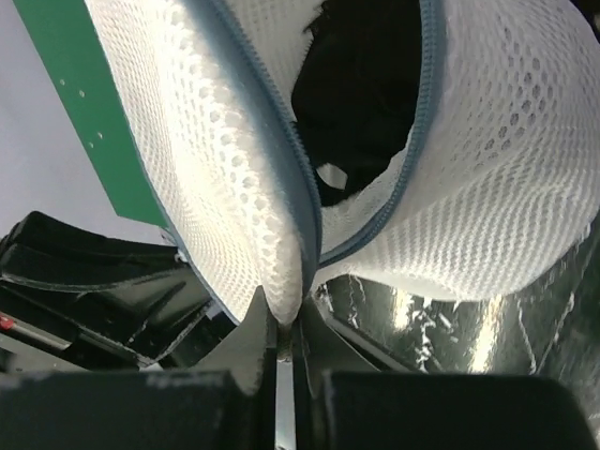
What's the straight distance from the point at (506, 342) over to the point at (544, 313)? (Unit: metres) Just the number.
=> 0.044
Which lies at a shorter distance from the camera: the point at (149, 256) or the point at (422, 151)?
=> point at (422, 151)
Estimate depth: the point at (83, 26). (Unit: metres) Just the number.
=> 0.434
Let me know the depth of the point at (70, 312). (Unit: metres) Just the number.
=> 0.208
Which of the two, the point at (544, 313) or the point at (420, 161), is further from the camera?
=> point at (544, 313)
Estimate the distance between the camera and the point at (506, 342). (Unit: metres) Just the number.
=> 0.285
